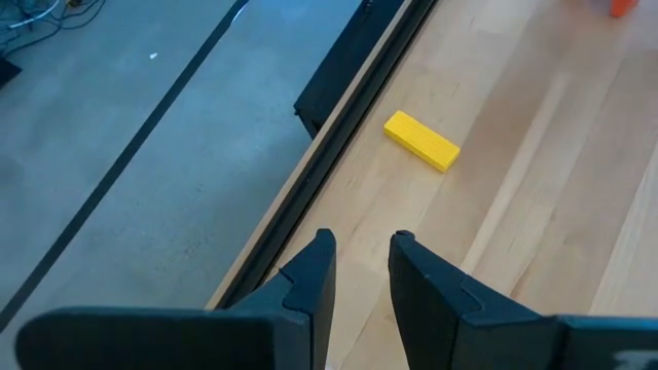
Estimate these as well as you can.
The 3D distance between the point at (x=377, y=316) and the point at (x=240, y=194) comes to 107.2 cm.
In the real scene, the point at (x=140, y=80) and the point at (x=337, y=302) are separated by 177.1 cm, point to point.
As the crow flies, the point at (x=412, y=289) to the point at (x=541, y=255) is 24.7 cm.
